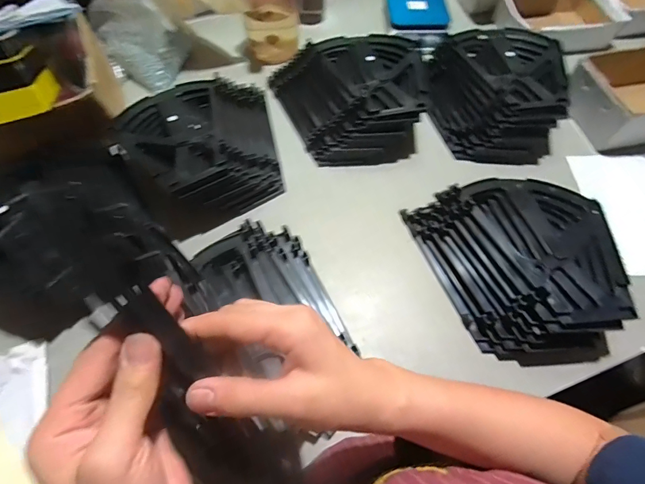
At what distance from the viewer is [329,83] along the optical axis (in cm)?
69.4

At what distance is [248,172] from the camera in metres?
0.597

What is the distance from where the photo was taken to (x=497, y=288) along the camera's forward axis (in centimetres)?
52.5

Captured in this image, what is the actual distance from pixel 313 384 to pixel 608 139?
818 millimetres

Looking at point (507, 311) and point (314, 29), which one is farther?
point (314, 29)

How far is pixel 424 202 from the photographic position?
626 millimetres

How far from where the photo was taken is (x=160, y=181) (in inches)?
21.69

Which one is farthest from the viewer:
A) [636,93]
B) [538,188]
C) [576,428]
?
[636,93]

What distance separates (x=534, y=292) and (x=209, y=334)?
1.424ft

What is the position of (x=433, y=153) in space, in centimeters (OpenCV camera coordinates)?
(21.0, -16.7, 70.2)

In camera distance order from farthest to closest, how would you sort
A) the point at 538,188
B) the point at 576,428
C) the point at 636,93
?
the point at 636,93, the point at 538,188, the point at 576,428

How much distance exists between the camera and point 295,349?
0.758 feet

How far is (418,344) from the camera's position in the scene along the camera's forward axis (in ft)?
1.748

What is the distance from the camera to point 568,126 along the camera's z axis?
0.697m

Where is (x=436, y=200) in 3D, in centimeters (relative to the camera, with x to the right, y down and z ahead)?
(18.6, -6.8, 60.5)

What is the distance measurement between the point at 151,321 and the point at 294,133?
563 mm

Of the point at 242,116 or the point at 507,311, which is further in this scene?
the point at 242,116

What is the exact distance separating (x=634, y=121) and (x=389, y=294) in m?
0.556

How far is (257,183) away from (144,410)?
0.453m

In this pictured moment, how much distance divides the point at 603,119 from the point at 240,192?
70.3 cm

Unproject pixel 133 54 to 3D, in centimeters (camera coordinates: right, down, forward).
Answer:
(-38.8, -38.6, 76.0)

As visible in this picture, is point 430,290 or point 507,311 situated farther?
point 430,290

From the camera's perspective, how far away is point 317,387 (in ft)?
0.747
